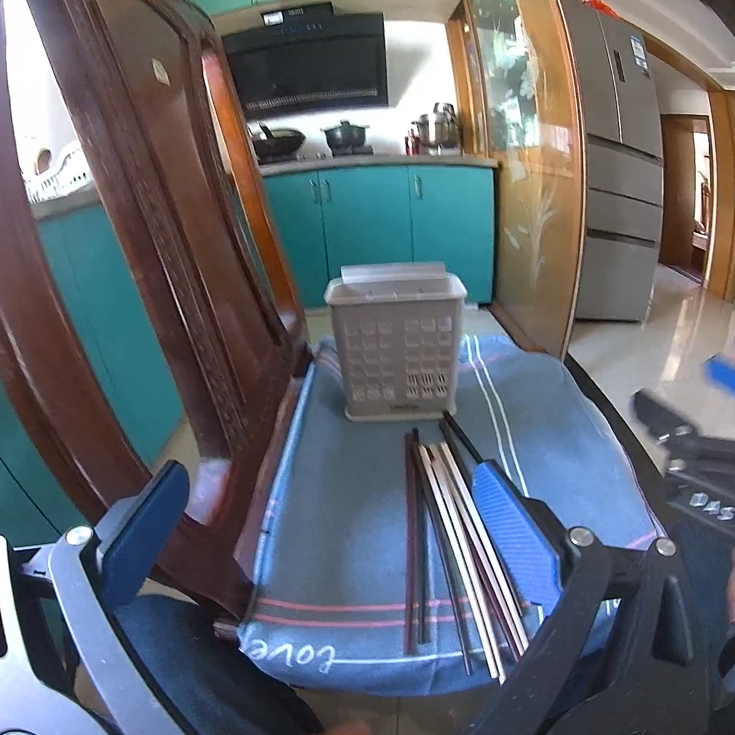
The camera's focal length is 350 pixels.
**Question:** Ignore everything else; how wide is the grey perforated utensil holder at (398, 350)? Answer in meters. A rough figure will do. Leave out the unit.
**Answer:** 0.13

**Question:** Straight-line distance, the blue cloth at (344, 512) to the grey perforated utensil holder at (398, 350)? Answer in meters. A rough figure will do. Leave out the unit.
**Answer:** 0.17

